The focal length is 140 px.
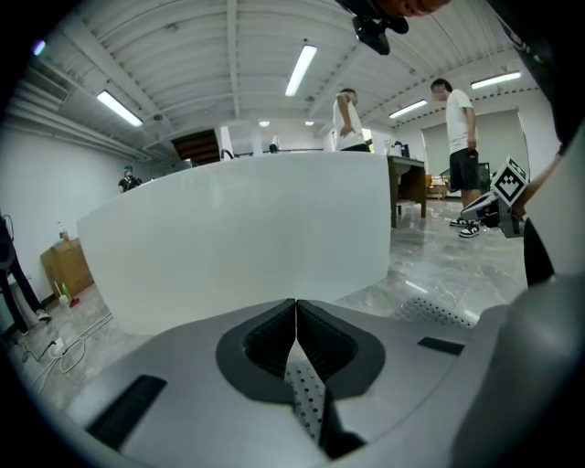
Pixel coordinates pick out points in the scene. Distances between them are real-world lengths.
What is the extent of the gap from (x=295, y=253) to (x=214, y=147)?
14.282ft

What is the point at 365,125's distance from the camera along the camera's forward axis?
11.680ft

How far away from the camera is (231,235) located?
37.5 cm

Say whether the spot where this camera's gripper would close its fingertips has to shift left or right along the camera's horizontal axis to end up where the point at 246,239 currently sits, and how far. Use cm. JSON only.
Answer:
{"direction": "left", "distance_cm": 14.7}

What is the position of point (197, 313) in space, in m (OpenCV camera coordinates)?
(-0.346, 0.290, 0.398)

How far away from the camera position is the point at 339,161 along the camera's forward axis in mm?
412

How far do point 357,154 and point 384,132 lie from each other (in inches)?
227.23

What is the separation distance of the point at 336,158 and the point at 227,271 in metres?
0.501

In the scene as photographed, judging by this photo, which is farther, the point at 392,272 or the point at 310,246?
the point at 392,272

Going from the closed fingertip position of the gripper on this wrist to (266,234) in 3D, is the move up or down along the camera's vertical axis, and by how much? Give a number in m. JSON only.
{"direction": "up", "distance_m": 0.048}

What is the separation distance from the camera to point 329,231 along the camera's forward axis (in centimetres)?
45.4

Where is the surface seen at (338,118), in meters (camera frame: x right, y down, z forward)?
(0.419, -1.078, 1.049)

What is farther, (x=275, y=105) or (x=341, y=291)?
(x=275, y=105)

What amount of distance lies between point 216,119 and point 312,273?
384.1 cm

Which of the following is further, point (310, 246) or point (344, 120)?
point (344, 120)

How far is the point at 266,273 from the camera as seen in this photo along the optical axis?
0.429m

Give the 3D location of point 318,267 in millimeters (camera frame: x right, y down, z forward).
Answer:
(86, 122, 473)

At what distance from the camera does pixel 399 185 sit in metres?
1.673

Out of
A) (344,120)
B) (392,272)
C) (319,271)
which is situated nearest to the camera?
(319,271)

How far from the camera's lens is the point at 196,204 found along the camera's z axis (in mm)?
332

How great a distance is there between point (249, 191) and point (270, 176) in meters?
0.072

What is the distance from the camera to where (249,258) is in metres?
0.404

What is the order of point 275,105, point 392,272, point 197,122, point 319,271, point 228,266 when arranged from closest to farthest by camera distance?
point 228,266 → point 319,271 → point 392,272 → point 197,122 → point 275,105

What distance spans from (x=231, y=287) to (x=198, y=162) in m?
4.583

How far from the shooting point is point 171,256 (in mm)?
338

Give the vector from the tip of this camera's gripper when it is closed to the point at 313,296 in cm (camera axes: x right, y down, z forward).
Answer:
(6.7, 19.0, 38.5)

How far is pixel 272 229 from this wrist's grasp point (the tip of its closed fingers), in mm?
308
